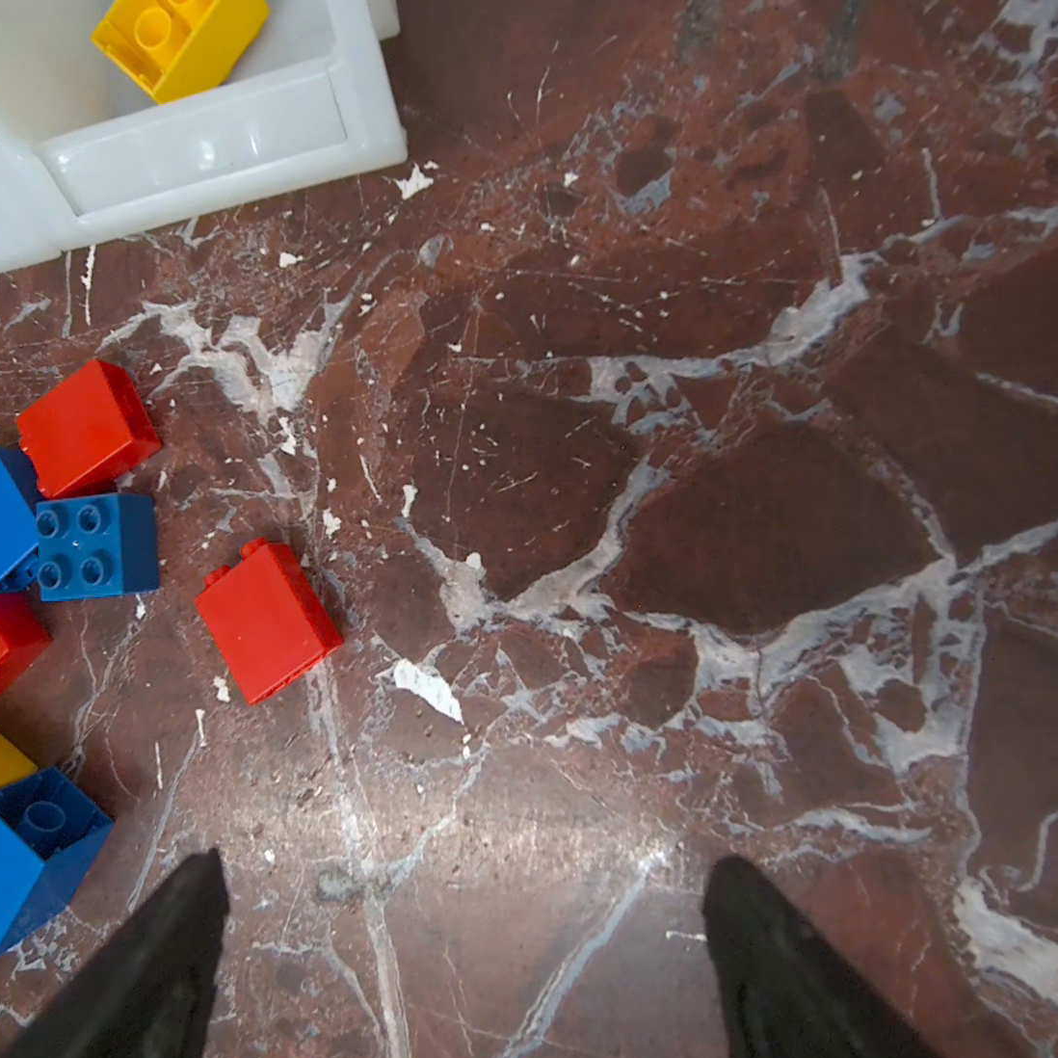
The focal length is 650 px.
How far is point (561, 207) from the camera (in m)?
0.210
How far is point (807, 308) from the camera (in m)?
0.195
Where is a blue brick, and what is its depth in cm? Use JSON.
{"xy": [33, 832], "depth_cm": 21.7}
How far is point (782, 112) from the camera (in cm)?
19.8
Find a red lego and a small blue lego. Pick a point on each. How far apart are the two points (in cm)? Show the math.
Red lego: pixel (258, 602), depth ≈ 21.0 cm
Small blue lego: pixel (97, 535), depth ≈ 21.9 cm
Difference in the image plane ≈ 6.0 cm
Depth difference = 21.9 - 21.0 = 0.9 cm
Distance = sqrt(difference in the image plane^2 + depth difference^2) = sqrt(6.0^2 + 0.9^2) = 6.1 cm
